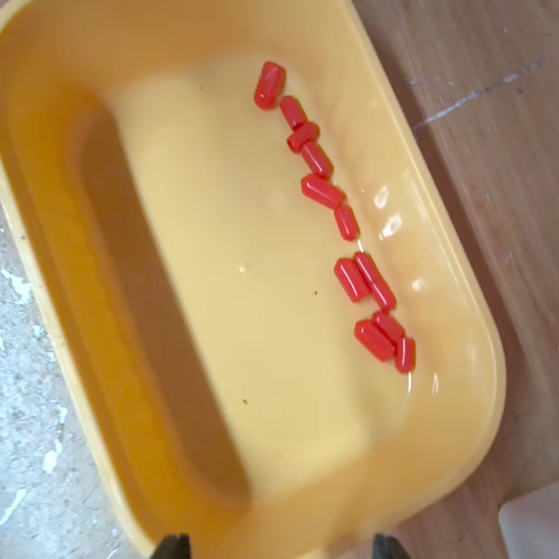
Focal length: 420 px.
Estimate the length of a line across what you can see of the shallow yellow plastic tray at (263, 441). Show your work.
Real size ~ 17.4 cm
Edges: (47, 328), (430, 175)
Apparent size = sqrt((430 - 47)**2 + (328 - 175)**2) = 412 px
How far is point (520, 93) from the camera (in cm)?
26.6
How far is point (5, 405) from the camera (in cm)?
21.2
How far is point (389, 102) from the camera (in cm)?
19.5
